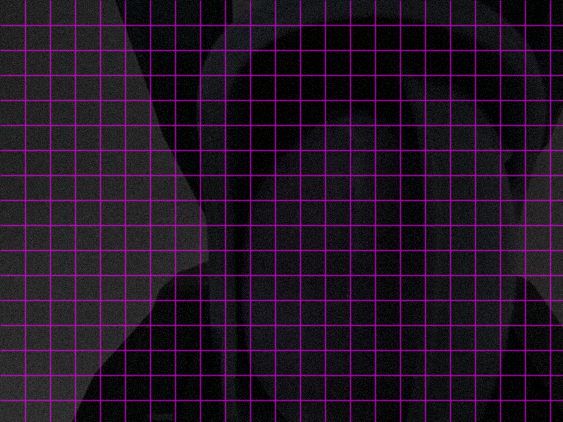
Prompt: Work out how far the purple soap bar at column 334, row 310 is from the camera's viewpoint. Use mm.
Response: About 55 millimetres

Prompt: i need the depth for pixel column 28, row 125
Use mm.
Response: About 138 millimetres

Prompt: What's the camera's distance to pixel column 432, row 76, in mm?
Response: About 61 millimetres

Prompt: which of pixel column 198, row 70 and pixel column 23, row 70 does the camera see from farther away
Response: Pixel column 23, row 70

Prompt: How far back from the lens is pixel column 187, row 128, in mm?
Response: About 64 millimetres

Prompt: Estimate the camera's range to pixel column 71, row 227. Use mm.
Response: About 139 millimetres

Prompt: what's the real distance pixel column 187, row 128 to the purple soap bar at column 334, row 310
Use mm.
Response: About 30 millimetres

